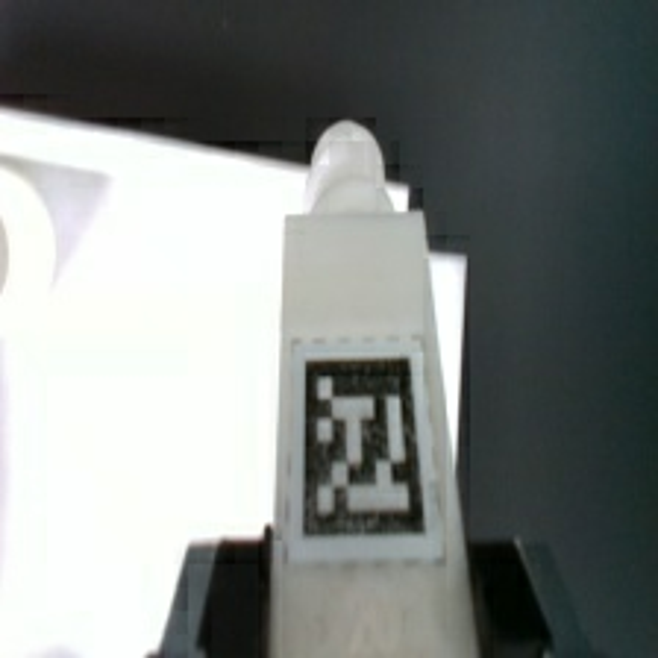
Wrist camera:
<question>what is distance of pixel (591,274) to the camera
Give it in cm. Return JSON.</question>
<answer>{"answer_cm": 20.5}</answer>
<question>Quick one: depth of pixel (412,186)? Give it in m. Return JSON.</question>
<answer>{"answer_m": 0.191}</answer>
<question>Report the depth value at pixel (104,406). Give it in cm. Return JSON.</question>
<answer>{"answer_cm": 17.4}</answer>
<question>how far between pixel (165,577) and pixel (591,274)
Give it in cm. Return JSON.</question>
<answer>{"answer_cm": 19.3}</answer>
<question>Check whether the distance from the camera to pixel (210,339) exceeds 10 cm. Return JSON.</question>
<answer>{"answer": true}</answer>
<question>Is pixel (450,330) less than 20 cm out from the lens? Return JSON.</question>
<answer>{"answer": true}</answer>
